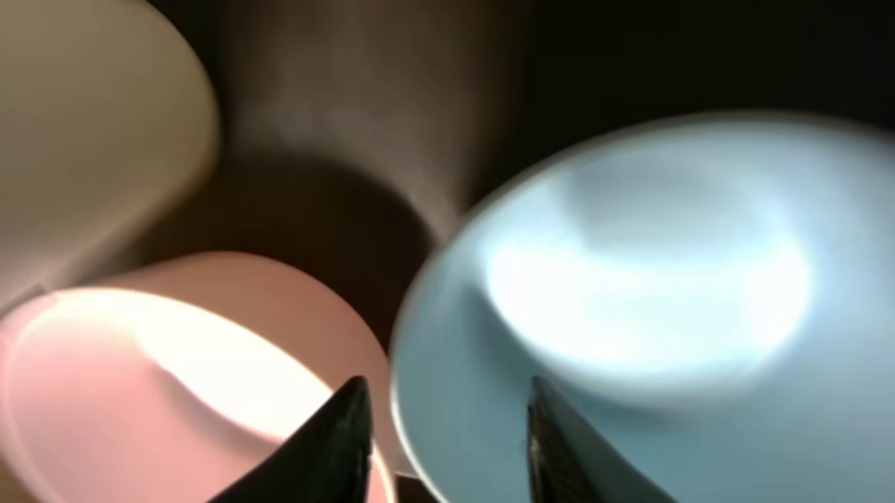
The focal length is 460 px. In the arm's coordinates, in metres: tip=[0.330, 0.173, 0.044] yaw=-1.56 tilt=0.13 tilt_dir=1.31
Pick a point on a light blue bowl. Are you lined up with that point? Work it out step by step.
Light blue bowl: pixel (769, 431)
Spot straight below the gripper: (459, 319)
Offset right in the image ~ 0.089 m
Offset up in the image ~ -0.027 m
Image right, in the arm's axes = (cos(yaw), sin(yaw)) = (cos(-1.56), sin(-1.56)) = (0.011, -1.000)
Image up, in the arm's axes = (-sin(yaw), cos(yaw)) = (1.000, 0.011)
Move = offset right * image right + offset up * image up = 0.089 * (0.011, -1.000) + (-0.027) * (1.000, 0.011) = (-0.026, -0.089) m
New position = tip + move = (0.330, 0.173) + (-0.026, -0.089) = (0.304, 0.084) m
Distance to move = sqrt((-0.026)**2 + (-0.089)**2) = 0.093 m
Lined up (within 0.02 m)? 0.093 >= 0.02, so no
